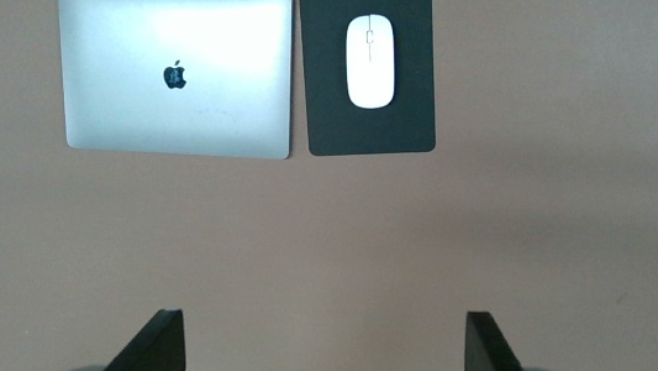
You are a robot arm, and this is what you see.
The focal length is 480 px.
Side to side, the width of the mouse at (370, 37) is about six centimetres.
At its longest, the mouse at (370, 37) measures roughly eleven centimetres.
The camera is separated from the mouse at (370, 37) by fifty-nine centimetres.
